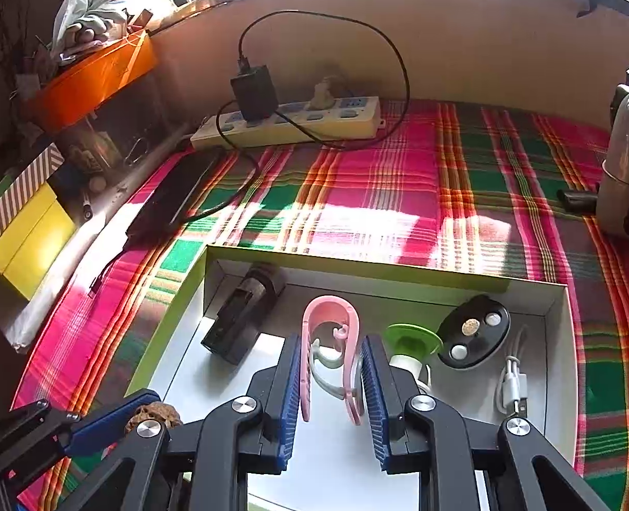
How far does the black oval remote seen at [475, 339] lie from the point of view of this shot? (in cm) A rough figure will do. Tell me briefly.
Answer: Approximately 15 cm.
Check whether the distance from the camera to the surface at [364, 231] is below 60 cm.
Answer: yes
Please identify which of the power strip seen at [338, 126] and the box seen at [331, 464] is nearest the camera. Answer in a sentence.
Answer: It looks like the box is nearer.
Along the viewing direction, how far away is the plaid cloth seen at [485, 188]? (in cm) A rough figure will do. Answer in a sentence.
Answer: It's 25 cm away.
